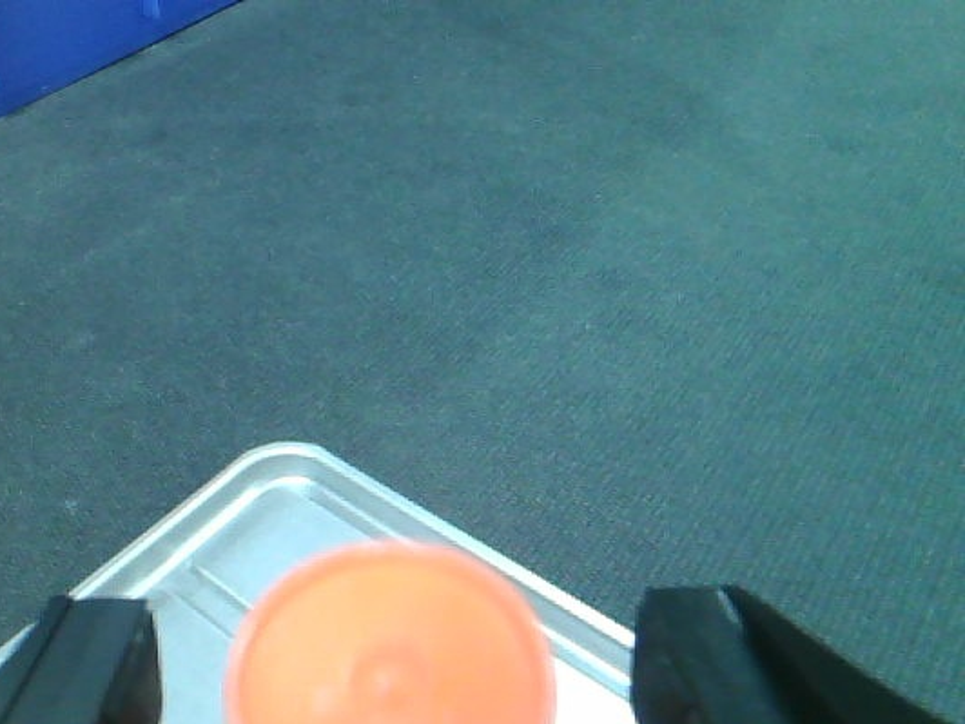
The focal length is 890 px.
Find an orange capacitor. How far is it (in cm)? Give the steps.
Position in the image: (390, 681)
Edges: (225, 705), (552, 705)
Apparent size = 552 - 225 = 327 px
Actual size ≈ 4.4 cm
Depth = focal length * actual size / apparent size = 890 * 4.4 / 327 = 12.0 cm
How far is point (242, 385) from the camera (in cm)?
28.8
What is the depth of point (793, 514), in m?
0.24
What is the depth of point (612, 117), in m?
0.40
